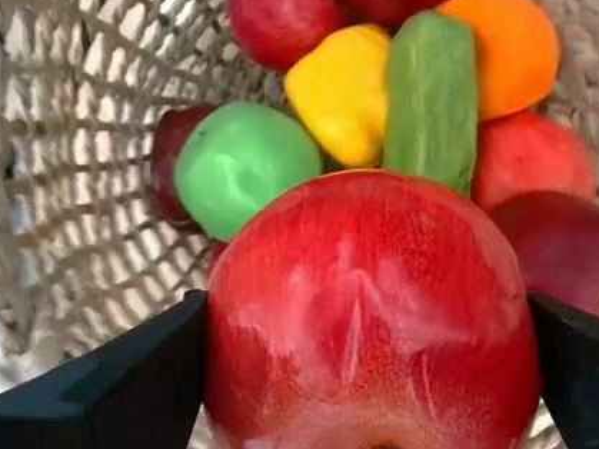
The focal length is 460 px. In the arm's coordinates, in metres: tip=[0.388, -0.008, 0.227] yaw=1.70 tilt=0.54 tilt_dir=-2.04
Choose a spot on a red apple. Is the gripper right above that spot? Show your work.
Red apple: at (372, 386)
Where the gripper would land: (374, 308)
Offset right in the picture ≈ 0.010 m
Offset up in the picture ≈ -0.006 m
Picture right, in the arm's axes = (cos(yaw), sin(yaw)) = (cos(1.70), sin(1.70)) = (-0.129, 0.992)
Picture up, in the arm's axes = (-sin(yaw), cos(yaw)) = (-0.992, -0.129)
Move = offset right * picture right + offset up * picture up = 0.010 * (-0.129, 0.992) + (-0.006) * (-0.992, -0.129) = (0.005, 0.011) m
New position = tip + move = (0.388, -0.008) + (0.005, 0.011) = (0.393, 0.003) m
Distance to move = sqrt(0.005^2 + 0.011^2) = 0.012 m
Lined up (within 0.02 m)? 0.012 < 0.02, so yes
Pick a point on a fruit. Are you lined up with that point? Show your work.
Fruit: at (535, 156)
Where the gripper would land: (374, 308)
Offset right in the picture ≈ 0.026 m
Offset up in the picture ≈ 0.047 m
Picture right, in the arm's axes = (cos(yaw), sin(yaw)) = (cos(1.70), sin(1.70)) = (-0.129, 0.992)
Picture up, in the arm's axes = (-sin(yaw), cos(yaw)) = (-0.992, -0.129)
Move = offset right * picture right + offset up * picture up = 0.026 * (-0.129, 0.992) + 0.047 * (-0.992, -0.129) = (-0.050, 0.020) m
New position = tip + move = (0.388, -0.008) + (-0.050, 0.020) = (0.338, 0.012) m
Distance to move = sqrt((-0.050)^2 + 0.020^2) = 0.054 m
Lined up (within 0.02 m)? 0.054 >= 0.02, so no
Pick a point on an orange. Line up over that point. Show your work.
Orange: at (519, 53)
Where the gripper would land: (374, 308)
Offset right in the picture ≈ 0.019 m
Offset up in the picture ≈ 0.097 m
Picture right, in the arm's axes = (cos(yaw), sin(yaw)) = (cos(1.70), sin(1.70)) = (-0.129, 0.992)
Picture up, in the arm's axes = (-sin(yaw), cos(yaw)) = (-0.992, -0.129)
Move = offset right * picture right + offset up * picture up = 0.019 * (-0.129, 0.992) + 0.097 * (-0.992, -0.129) = (-0.099, 0.006) m
New position = tip + move = (0.388, -0.008) + (-0.099, 0.006) = (0.289, -0.002) m
Distance to move = sqrt((-0.099)^2 + 0.006^2) = 0.099 m
Lined up before the move (within 0.02 m)? 0.099 >= 0.02, so no
